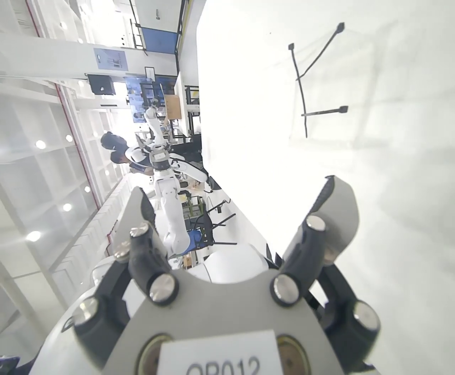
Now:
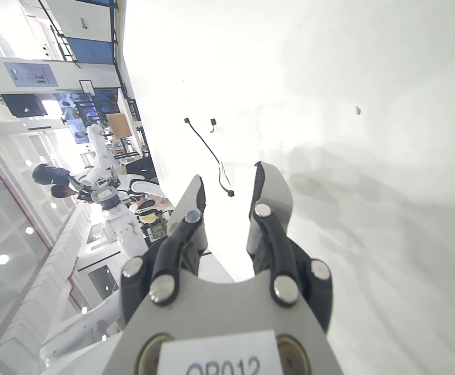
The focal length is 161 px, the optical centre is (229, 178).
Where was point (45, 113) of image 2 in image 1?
[114, 93]
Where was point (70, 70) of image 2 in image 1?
[139, 57]
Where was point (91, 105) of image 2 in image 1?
[152, 89]
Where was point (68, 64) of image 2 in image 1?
[138, 52]
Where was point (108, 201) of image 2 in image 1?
[161, 163]
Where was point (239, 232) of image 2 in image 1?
[305, 192]
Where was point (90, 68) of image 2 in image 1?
[155, 56]
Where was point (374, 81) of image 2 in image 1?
out of view
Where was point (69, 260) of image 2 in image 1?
[110, 221]
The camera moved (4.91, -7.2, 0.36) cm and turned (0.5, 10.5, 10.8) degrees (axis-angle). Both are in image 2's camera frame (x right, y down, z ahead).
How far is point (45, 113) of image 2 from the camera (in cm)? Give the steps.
Same point in image 1: (114, 93)
Lens distortion: too large to triangulate
Estimated depth ≈ 401.9 cm
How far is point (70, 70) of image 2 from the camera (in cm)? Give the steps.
Same point in image 1: (139, 57)
Lens distortion: too large to triangulate
Estimated depth ≈ 370.4 cm
